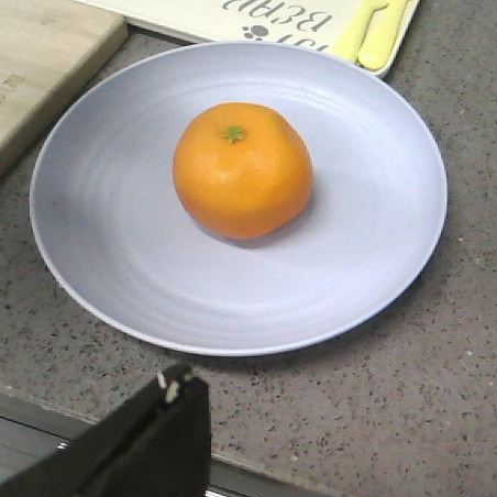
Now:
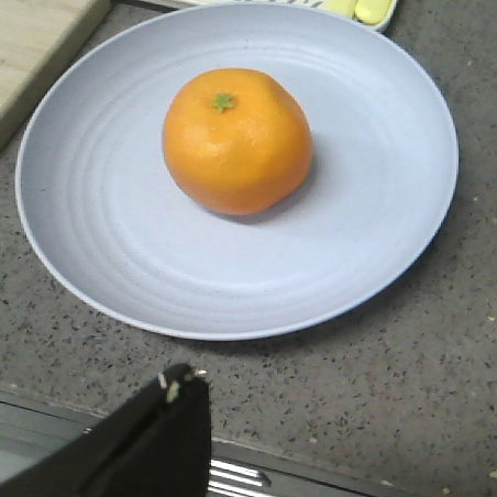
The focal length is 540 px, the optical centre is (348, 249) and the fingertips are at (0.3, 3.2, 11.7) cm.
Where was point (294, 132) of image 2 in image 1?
[297, 166]
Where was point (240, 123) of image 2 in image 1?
[248, 154]
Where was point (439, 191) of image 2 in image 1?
[428, 229]
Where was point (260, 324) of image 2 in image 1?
[251, 343]
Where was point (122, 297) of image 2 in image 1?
[122, 309]
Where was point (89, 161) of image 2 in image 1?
[101, 178]
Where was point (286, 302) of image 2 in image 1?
[277, 324]
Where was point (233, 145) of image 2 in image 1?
[241, 174]
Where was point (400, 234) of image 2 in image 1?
[390, 267]
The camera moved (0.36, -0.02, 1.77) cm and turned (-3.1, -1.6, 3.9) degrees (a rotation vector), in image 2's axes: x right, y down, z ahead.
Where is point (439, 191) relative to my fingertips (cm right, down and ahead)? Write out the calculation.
Same point in image 1: (428, 229)
Lens distortion: small
Without the rotation = (428, 229) rotated by (3.1, 1.6, -3.9) degrees = (441, 194)
Disparity in y = 194 - 191 = 3 px, too small to triangulate
Depth: about 28.0 cm
Right of the camera = (x - centre x) * depth / focal length = (439 - 348) * 28.0 / 540 = 4.7 cm
Down from the camera = (y - centre y) * depth / focal length = (191 - 249) * 28.0 / 540 = -3.0 cm
Offset = (right, down, depth) - fingertips = (4.7, -3.0, 28.0) - (0.3, 3.2, 11.7) = (4.4, -6.2, 16.3) cm
Would closing now pinch that exact spot? no
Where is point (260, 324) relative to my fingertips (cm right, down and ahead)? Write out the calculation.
Same point in image 1: (251, 343)
Lens distortion: small
Without the rotation = (251, 343) rotated by (3.1, 1.6, -3.9) degrees = (273, 319)
Disparity in x = 273 - 260 = 13 px
Pixels from centre = 273 - 348 = -75 px
Depth = (focal length * move right - pixels from centre * move ahead) / disparity = (540 * 0.36 - (-75) * 1.77) / 13 = (194.4 - (-132.75)) / 13 = 327.15 / 13 = 25.2 cm
Right of the camera = (x - centre x) * depth / focal length = (260 - 348) * 25.2 / 540 = -4.1 cm
Down from the camera = (y - centre y) * depth / focal length = (324 - 249) * 25.2 / 540 = 3.5 cm
Offset = (right, down, depth) - fingertips = (-4.1, 3.5, 25.2) - (0.3, 3.2, 11.7) = (-4.4, 0.3, 13.5) cm
Would closing now pinch that exact spot? no
